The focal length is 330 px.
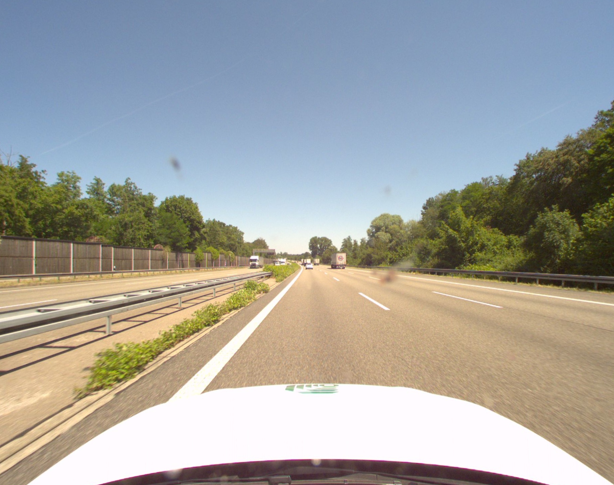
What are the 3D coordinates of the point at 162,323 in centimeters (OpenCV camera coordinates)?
(-373, 206, 834)

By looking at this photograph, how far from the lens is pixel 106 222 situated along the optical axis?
45.4m

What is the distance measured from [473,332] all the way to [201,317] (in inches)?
249

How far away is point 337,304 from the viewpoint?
476 inches

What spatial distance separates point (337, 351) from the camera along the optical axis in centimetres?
544

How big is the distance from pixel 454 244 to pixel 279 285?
26292 millimetres

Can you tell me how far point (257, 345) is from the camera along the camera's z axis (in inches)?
242

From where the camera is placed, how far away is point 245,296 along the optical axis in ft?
40.5

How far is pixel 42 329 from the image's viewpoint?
4913 mm

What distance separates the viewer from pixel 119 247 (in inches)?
1668

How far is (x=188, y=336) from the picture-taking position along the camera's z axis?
22.7ft

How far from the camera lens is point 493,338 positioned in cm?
633

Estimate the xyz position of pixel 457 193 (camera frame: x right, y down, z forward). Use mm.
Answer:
(34311, -10774, 75270)

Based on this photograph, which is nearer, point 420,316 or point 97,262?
point 420,316

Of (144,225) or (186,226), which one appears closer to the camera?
(144,225)

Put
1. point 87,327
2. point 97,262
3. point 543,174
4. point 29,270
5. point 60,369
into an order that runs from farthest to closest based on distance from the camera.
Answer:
point 543,174 > point 97,262 > point 29,270 > point 87,327 > point 60,369

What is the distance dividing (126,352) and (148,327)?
11.2 feet

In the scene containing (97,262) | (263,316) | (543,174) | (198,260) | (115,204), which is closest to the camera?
(263,316)

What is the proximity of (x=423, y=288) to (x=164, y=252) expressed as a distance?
4475 centimetres

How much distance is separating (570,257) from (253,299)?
66.1 feet

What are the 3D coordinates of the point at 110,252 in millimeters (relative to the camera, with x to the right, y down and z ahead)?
(-24348, 1273, 40695)

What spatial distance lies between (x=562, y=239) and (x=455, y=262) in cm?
1692

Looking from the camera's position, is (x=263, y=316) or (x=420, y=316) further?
(x=263, y=316)
